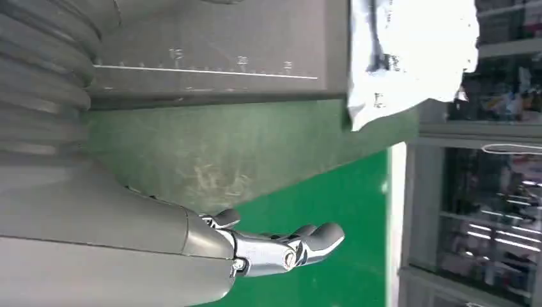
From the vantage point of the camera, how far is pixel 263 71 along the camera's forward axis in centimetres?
20.9

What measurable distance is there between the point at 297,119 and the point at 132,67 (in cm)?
18.9

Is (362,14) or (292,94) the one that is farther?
(362,14)

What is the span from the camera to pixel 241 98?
8.02 inches

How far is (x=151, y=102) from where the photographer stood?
157mm

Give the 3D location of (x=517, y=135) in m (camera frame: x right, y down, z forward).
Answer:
(1.641, -0.135, 1.829)

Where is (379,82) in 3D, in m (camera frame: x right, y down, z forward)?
(0.137, -0.093, 0.352)

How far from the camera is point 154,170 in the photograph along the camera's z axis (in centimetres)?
19.5

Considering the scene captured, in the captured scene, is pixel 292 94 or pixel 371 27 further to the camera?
pixel 371 27

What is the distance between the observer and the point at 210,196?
23.3 centimetres

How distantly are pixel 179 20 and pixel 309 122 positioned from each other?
190mm

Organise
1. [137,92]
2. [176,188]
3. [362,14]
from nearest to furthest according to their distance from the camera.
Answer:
[137,92] < [176,188] < [362,14]

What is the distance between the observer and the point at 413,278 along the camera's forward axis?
2.475 meters

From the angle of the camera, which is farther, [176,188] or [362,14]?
[362,14]

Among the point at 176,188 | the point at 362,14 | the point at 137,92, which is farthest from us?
the point at 362,14

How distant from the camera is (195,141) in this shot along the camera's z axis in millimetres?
216

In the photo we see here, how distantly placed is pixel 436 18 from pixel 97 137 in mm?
408

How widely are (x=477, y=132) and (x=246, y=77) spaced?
92.82 inches

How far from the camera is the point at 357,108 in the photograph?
0.364 metres

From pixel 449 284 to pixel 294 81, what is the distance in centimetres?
276.1

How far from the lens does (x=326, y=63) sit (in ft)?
0.884

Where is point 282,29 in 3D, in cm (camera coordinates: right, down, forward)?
(0.8, -10.0, 21.9)

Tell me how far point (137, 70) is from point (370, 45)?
290 millimetres
